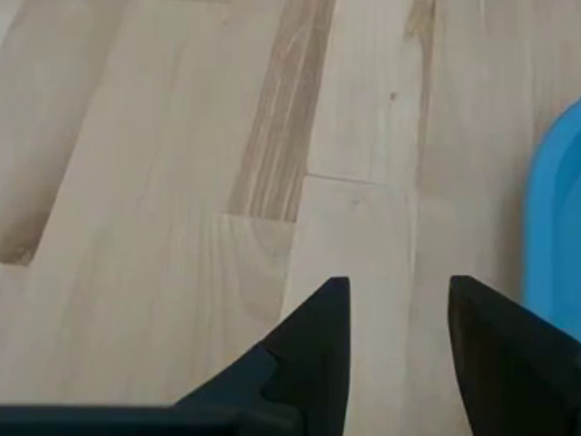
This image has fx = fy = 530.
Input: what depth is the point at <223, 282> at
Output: 0.20 m
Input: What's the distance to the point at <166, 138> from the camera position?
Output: 0.22 m
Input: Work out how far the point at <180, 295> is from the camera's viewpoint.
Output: 0.20 m
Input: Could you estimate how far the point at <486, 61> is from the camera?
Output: 0.23 m
